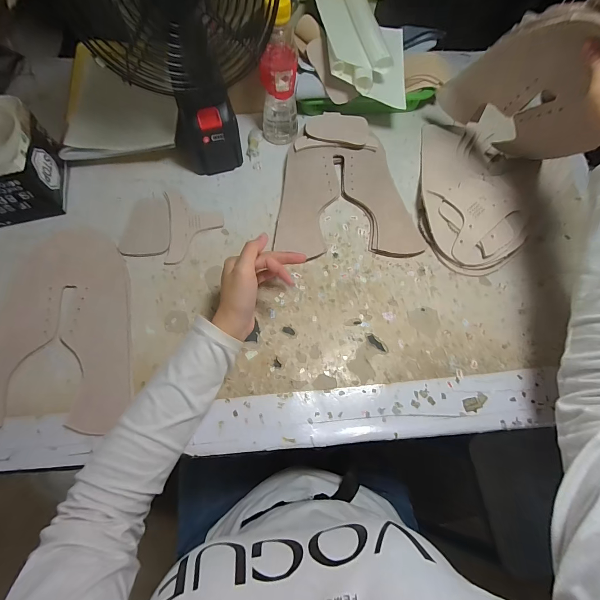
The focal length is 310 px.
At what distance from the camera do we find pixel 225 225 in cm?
47.5

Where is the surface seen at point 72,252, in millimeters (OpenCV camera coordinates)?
(-318, -66, 440)

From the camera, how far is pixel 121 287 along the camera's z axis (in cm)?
42.5

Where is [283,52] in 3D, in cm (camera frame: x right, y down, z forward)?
(-2.3, -33.7, 42.8)

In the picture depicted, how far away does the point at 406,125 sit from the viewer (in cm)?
56.8

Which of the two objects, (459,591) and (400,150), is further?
(400,150)

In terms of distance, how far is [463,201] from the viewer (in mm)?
449

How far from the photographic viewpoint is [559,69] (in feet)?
1.055

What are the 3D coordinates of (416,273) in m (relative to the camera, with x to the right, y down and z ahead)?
(0.167, -0.037, 0.451)

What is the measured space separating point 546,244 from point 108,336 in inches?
24.98

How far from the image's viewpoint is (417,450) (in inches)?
41.45

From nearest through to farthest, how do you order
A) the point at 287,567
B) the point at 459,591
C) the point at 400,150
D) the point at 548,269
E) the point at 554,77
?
the point at 459,591
the point at 287,567
the point at 554,77
the point at 548,269
the point at 400,150

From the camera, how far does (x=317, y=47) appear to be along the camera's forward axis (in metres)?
0.503

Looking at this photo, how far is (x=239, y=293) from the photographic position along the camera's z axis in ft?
1.043

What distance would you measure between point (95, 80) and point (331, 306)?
1.830ft

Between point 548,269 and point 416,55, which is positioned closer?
point 548,269

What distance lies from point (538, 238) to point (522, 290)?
102 mm

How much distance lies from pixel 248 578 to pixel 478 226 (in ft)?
1.516

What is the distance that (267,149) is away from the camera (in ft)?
1.737

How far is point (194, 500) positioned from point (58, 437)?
24.3cm

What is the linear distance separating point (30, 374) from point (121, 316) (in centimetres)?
12.0

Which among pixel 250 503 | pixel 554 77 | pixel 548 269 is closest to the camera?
pixel 554 77

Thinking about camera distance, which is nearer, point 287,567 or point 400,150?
point 287,567
